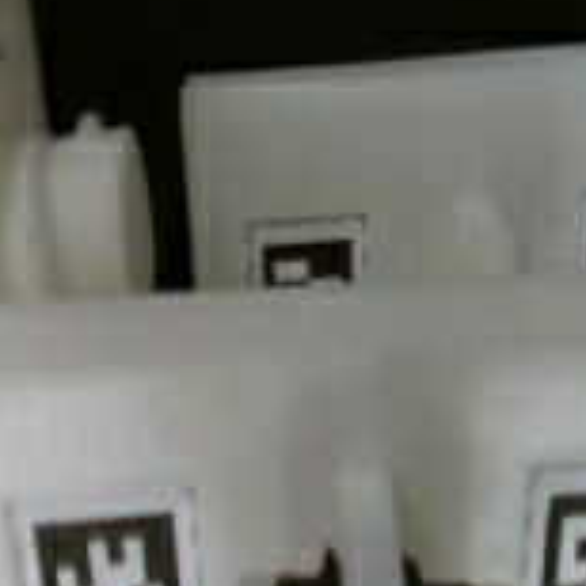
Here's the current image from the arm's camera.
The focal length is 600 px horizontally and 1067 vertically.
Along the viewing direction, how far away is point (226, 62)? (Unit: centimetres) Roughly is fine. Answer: 14 cm
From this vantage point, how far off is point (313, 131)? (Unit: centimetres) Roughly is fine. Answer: 13 cm
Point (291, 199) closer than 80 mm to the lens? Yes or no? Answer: No
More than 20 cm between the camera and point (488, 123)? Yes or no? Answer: No
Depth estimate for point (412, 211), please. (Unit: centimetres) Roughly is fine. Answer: 13 cm
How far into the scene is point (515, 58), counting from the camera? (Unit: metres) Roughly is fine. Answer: 0.13 m
